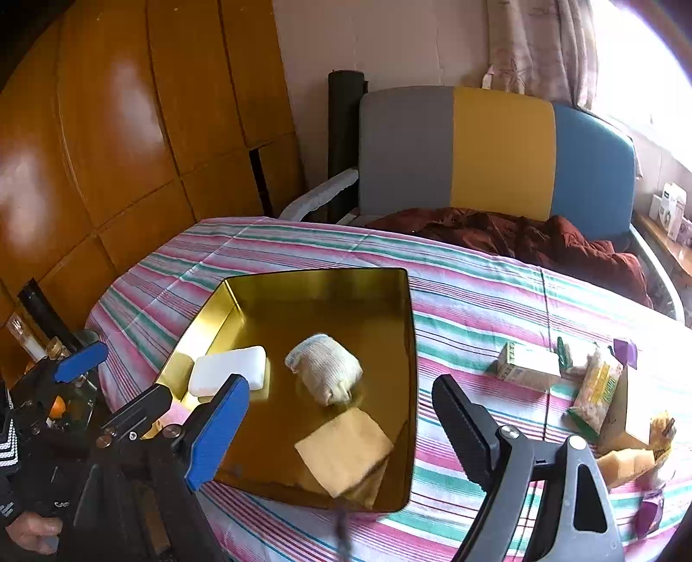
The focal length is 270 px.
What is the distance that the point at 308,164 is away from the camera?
55.05 inches

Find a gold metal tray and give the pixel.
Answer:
(411, 346)

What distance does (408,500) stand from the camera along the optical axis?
13.6 cm

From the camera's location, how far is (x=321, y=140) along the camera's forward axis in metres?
1.26

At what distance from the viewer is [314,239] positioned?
541 millimetres

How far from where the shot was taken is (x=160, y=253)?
66.8 centimetres

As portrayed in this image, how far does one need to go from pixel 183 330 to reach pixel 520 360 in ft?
1.57

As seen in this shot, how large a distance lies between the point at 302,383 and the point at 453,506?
0.20 m

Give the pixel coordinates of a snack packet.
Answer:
(599, 391)

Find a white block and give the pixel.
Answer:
(229,370)

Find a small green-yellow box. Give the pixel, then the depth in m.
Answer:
(526, 365), 0.220 m

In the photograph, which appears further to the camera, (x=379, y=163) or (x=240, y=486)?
(x=379, y=163)

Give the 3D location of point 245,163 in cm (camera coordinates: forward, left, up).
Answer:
(105.4, 43.9, 63.9)

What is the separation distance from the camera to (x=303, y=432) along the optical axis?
0.24m

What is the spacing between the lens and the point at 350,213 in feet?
3.67

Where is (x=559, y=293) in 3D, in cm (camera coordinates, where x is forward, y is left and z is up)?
(32.7, -36.1, 1.3)

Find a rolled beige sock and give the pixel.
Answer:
(325,366)

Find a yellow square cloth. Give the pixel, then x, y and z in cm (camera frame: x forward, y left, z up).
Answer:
(344, 450), at (18.2, -0.3, -11.4)

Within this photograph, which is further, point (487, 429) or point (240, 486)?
point (240, 486)

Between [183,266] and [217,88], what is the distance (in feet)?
2.77

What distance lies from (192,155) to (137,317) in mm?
724

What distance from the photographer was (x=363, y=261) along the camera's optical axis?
0.45m

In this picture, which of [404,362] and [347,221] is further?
[347,221]
